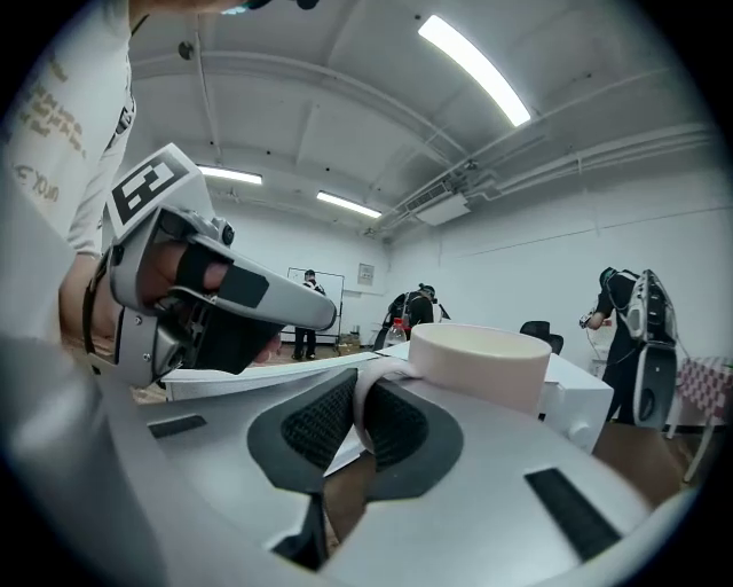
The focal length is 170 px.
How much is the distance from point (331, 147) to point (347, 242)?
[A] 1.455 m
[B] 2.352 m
B
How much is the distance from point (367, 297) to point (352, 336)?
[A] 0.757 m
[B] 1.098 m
B
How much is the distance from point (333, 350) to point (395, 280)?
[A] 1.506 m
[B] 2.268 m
B
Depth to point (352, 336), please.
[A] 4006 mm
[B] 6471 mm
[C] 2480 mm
A
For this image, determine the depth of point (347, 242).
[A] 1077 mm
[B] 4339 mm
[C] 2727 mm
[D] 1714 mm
B
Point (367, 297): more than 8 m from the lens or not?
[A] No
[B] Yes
A
